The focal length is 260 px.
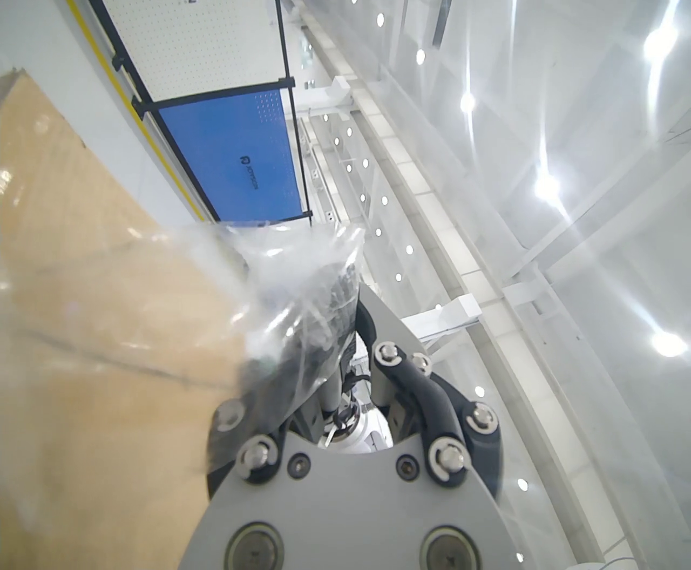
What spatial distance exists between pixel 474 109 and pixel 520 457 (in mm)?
7561

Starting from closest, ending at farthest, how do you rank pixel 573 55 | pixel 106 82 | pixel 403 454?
pixel 403 454
pixel 106 82
pixel 573 55

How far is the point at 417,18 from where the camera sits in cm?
588.2

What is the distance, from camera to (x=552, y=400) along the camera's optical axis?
4.789m

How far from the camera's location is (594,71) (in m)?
3.378

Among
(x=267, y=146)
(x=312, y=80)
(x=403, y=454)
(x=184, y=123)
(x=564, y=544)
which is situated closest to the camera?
(x=403, y=454)

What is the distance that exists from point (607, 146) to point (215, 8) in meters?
5.184

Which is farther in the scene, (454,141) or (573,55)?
(454,141)

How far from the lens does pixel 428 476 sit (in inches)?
2.32

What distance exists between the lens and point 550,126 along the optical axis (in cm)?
420.6

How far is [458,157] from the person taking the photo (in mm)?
6149

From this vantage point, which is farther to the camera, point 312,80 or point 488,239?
point 312,80

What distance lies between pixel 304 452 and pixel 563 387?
6598 millimetres

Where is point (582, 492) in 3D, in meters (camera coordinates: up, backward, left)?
(-3.688, -4.083, -4.077)

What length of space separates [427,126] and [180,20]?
21.276 feet

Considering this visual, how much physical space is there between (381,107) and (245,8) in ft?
25.025

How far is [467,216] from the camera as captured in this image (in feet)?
20.564

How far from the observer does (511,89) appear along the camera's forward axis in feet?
15.156

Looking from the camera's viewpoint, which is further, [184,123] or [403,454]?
[184,123]

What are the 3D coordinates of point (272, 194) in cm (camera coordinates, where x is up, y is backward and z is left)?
(99.0, -277.0, 86.6)

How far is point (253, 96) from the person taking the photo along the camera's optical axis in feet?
6.392

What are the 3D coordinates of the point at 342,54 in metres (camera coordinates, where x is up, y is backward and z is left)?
(7.891, -8.467, 0.361)

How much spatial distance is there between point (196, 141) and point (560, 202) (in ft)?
18.046
